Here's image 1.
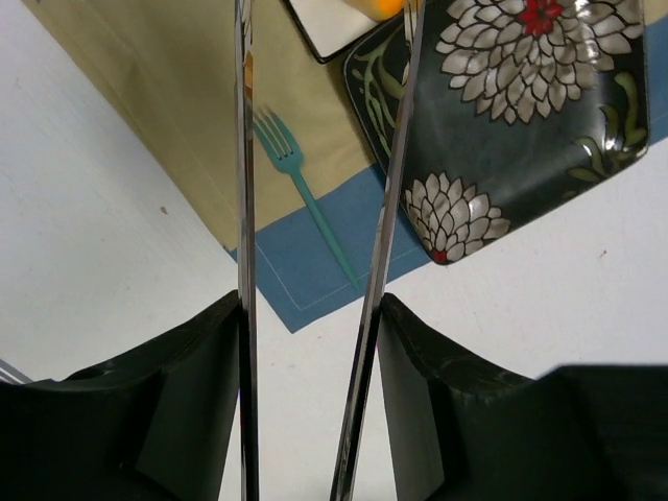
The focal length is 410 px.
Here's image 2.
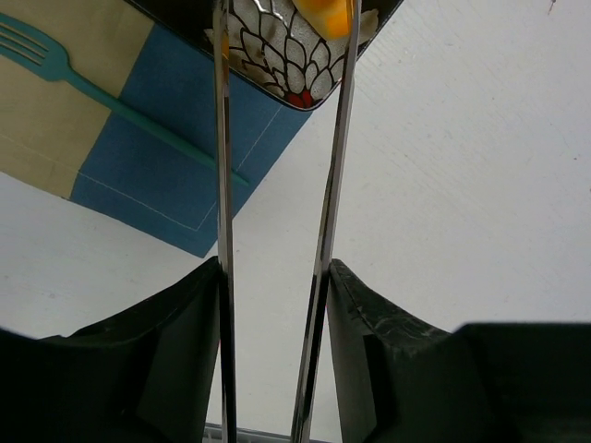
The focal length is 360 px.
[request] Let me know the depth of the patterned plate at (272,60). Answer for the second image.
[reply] Roughly 21.2 centimeters
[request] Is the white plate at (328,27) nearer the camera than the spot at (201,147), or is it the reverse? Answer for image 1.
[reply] The white plate at (328,27)
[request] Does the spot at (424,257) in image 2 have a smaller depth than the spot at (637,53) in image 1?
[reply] No
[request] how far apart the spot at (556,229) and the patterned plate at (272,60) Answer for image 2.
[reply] Roughly 36.0 centimeters
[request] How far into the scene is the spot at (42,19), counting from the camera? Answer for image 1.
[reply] Roughly 23.7 centimeters
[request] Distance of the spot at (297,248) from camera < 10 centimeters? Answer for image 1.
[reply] No
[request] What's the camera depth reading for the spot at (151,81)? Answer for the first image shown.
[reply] Roughly 26.0 centimeters
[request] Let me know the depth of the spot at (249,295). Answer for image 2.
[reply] Roughly 34.2 centimeters
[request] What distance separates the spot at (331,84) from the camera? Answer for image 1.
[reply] Roughly 27.6 centimeters
